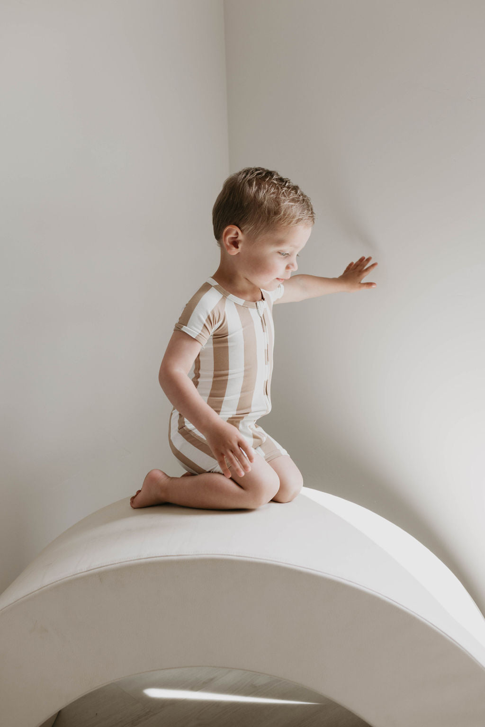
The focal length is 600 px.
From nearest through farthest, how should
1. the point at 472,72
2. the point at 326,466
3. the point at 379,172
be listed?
the point at 472,72 < the point at 379,172 < the point at 326,466

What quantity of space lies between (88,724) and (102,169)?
128cm

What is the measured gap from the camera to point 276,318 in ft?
5.98

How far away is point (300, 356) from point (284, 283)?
0.37 metres

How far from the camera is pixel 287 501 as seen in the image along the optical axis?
4.20 ft

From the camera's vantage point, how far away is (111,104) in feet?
5.07

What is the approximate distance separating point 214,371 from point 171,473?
69cm

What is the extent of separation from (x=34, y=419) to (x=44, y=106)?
2.45 feet

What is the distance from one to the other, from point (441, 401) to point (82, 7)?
4.17ft

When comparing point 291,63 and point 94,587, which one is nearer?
point 94,587

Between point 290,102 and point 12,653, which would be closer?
point 12,653

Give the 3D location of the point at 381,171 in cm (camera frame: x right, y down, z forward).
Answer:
(33, -45, 142)

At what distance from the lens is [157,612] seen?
102cm

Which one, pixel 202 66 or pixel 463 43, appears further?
pixel 202 66

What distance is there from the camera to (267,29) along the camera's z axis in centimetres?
166

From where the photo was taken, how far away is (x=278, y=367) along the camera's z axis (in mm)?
1852

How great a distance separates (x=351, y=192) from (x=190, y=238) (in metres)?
0.53

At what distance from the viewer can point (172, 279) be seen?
178 cm

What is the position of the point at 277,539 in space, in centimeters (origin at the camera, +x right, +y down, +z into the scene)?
(6, 31, 105)

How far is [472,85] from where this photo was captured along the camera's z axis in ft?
3.98

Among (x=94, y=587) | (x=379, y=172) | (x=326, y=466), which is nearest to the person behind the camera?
(x=94, y=587)

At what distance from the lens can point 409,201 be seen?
137 cm

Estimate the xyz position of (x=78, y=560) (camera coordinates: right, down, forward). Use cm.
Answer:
(-29, 35, 106)
